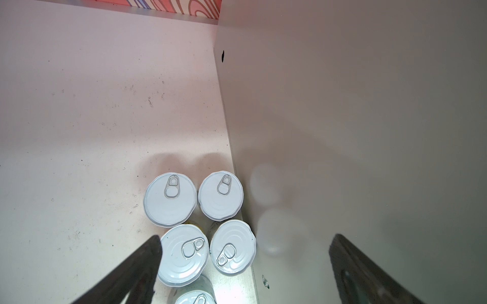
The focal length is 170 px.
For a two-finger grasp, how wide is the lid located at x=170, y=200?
74 mm
